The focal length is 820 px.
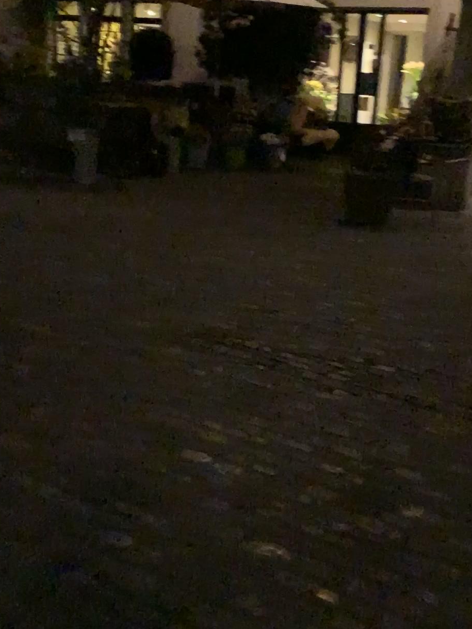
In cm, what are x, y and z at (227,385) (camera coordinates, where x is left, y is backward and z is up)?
(3, -345, -30)

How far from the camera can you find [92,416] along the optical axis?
3049 millimetres

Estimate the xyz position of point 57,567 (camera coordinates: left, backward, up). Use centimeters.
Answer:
(46, -215, -65)

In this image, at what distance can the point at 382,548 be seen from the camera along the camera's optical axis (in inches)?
93.0

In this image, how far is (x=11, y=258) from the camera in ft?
16.4

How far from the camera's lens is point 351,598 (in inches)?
83.4

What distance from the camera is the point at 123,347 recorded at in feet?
12.3

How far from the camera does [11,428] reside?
114 inches

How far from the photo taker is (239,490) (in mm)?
2637

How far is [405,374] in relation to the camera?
376 centimetres

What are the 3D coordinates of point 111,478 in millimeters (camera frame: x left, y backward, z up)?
(392, -2631, -520)

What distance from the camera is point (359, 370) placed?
3.75 meters
